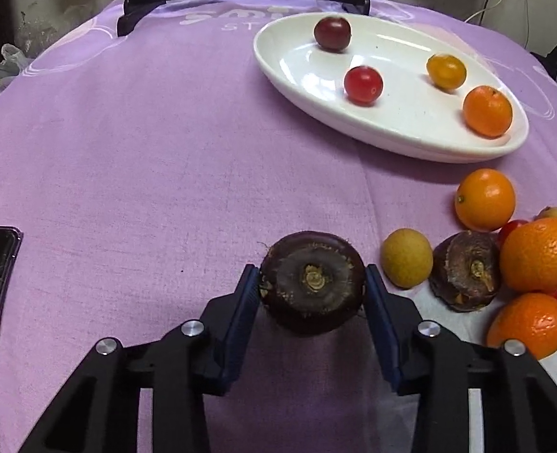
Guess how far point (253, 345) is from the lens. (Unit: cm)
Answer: 11.8 centimeters
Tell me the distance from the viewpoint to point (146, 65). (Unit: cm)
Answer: 23.9 centimeters
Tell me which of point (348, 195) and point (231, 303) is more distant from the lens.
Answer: point (348, 195)
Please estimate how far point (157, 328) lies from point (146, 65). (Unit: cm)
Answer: 24.6 centimeters
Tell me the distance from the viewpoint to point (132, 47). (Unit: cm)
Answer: 26.4 centimeters
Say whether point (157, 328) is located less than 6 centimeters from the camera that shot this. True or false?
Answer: false
